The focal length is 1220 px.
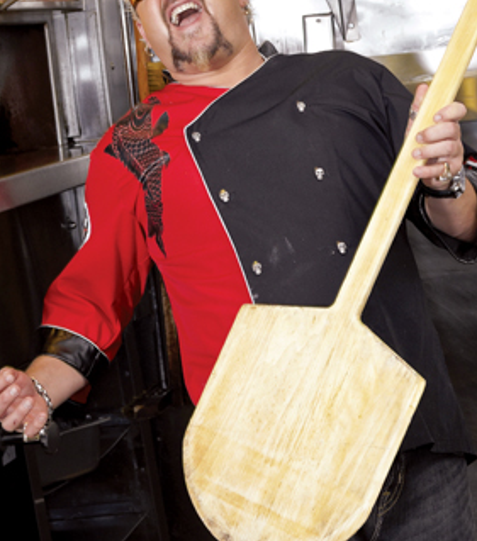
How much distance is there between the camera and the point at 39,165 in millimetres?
2608

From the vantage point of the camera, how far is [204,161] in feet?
7.12

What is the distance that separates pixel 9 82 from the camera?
2986mm

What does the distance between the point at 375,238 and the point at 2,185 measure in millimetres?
908

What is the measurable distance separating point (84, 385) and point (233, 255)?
0.36m

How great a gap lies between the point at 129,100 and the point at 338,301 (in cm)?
158

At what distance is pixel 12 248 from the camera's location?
266 centimetres

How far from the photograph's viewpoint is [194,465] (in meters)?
1.75

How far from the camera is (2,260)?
8.58 feet

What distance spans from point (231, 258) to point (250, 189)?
13 centimetres

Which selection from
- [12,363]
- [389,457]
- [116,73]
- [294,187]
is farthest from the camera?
[116,73]

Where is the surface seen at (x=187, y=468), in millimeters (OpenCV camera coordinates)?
(-71, 281, 1754)

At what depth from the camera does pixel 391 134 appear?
7.33 feet

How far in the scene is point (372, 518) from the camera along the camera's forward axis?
2.11m

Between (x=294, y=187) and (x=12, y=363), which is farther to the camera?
(x=12, y=363)

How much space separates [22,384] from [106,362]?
21cm

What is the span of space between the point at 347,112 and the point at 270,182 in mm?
198

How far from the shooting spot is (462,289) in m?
3.07

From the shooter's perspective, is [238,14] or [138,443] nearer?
[238,14]

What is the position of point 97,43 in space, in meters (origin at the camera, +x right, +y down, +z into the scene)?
(-0.35, -0.57, 3.06)

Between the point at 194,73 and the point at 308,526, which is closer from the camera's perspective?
the point at 308,526

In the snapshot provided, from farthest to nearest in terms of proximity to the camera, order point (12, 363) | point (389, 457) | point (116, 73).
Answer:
1. point (116, 73)
2. point (12, 363)
3. point (389, 457)

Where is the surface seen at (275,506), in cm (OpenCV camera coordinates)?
(5, 32, 166)
